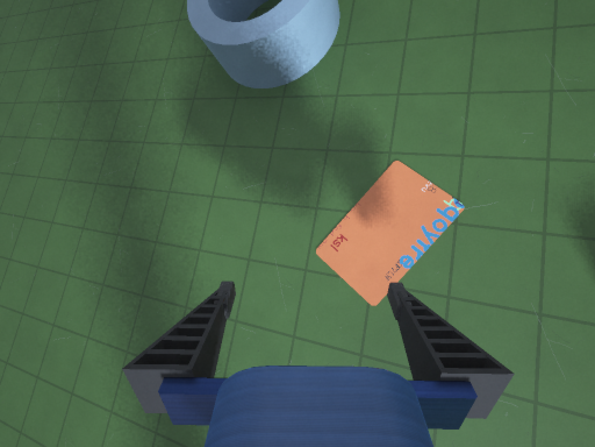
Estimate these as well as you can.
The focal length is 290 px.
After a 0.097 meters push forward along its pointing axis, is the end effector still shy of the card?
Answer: Nope
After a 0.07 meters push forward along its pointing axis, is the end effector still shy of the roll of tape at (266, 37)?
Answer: Yep
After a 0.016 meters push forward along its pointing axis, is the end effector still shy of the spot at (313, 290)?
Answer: Yep
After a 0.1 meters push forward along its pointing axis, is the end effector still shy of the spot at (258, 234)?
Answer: Nope
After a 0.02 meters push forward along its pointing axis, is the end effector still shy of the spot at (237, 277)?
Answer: Yep
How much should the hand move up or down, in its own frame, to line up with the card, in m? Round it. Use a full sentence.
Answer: In the tool frame, the up-or-down offset from the tool line to the card is 0.01 meters up.
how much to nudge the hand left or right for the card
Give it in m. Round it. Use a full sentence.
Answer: Seen from the wrist camera, the card is offset from the fingertips by 0.05 meters right.
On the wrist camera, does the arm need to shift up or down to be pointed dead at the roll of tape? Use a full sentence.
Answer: To point straight at the roll of tape, the robot's hand shifts in its camera picture up.
